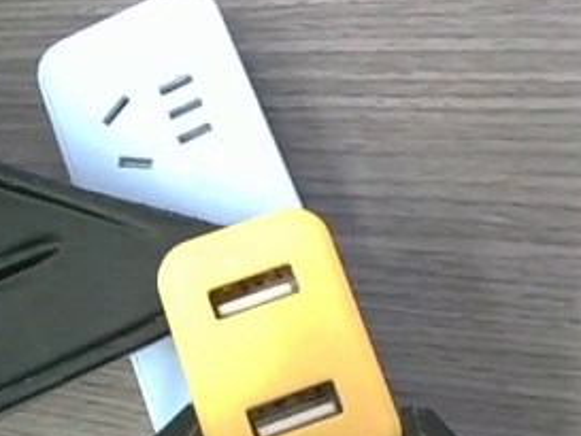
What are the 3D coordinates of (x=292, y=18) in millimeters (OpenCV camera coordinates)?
(1, -49, 214)

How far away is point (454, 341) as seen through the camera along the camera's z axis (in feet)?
0.593

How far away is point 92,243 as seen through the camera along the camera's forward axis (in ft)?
0.508

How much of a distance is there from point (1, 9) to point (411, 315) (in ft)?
0.493

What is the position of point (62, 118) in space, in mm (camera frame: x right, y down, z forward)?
(-51, -22, 192)

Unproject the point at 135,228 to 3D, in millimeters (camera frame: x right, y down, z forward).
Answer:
(-29, 2, 156)

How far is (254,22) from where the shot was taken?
21.8cm

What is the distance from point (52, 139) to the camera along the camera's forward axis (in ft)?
0.764

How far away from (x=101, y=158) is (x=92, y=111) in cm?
1.1

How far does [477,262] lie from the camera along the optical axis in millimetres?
183

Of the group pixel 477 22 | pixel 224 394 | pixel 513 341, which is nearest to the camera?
pixel 224 394

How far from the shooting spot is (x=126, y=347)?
152 millimetres

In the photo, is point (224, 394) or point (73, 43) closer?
point (224, 394)

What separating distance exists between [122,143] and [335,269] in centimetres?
7.8

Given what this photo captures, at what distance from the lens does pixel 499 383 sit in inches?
6.89

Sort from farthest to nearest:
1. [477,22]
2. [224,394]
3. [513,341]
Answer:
[477,22] → [513,341] → [224,394]

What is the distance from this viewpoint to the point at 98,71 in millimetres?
193

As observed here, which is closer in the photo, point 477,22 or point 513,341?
point 513,341

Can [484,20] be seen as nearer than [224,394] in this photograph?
No

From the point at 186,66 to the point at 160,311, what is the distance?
0.198 feet

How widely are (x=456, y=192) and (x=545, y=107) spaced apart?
0.027 metres

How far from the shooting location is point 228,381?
0.121 metres

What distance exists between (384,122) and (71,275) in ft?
0.274
